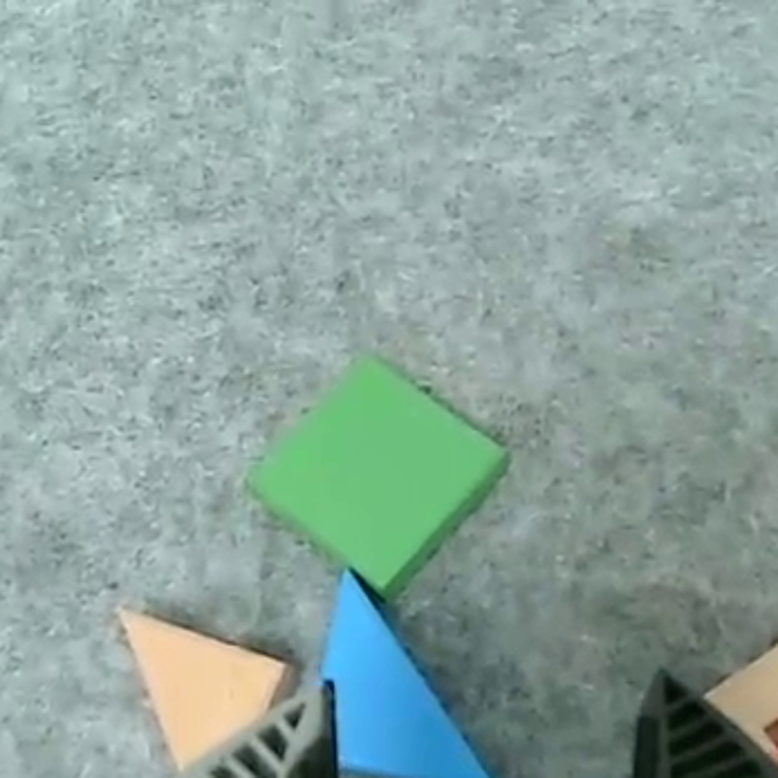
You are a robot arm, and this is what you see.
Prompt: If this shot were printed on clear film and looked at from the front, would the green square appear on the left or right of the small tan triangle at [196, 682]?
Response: right

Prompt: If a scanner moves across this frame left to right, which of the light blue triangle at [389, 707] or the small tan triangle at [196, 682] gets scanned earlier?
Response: the small tan triangle

